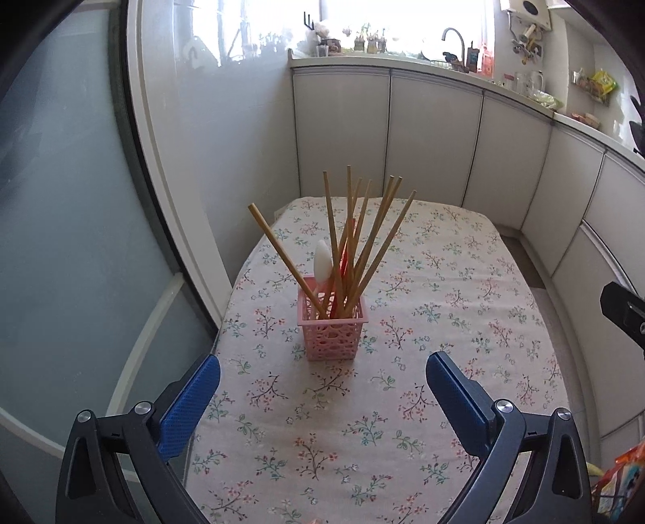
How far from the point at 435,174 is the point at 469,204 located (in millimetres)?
243

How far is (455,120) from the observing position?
2.513 ft

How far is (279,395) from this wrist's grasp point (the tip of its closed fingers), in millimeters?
215

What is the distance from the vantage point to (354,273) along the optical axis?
0.969 feet

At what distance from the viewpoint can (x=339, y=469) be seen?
234mm

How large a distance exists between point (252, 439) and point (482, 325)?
15.77 inches

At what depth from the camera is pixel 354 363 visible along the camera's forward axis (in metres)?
0.337

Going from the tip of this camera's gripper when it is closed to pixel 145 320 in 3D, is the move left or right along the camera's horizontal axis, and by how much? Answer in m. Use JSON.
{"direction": "left", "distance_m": 0.204}

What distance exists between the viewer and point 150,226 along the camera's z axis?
231 millimetres

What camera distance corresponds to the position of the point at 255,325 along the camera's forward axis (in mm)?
378

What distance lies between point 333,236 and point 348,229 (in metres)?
0.025

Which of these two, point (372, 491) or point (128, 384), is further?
point (372, 491)

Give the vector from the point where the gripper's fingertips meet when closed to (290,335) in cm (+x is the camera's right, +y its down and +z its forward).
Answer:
(-5.1, 4.4, 23.8)

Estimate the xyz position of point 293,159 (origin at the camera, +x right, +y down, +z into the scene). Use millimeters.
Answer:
(-136, -553, 1004)

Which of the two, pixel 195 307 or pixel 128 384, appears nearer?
pixel 128 384

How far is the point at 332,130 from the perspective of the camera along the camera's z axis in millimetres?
925

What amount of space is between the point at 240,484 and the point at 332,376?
0.638ft

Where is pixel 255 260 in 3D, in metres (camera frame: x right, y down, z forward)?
(-0.134, -0.044, 0.471)

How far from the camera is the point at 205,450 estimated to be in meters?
0.239

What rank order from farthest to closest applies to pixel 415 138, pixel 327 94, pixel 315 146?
pixel 315 146 → pixel 415 138 → pixel 327 94

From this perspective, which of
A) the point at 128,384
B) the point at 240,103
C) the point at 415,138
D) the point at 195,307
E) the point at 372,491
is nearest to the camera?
the point at 128,384

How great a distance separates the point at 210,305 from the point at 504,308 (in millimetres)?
520

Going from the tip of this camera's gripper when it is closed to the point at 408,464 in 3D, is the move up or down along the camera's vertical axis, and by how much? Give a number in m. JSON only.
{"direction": "down", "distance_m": 0.187}

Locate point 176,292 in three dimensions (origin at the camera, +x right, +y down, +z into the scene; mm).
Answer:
(-184, 11, 272)

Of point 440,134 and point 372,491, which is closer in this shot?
point 372,491

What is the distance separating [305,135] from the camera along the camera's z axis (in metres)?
0.959

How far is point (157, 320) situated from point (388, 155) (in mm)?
1050
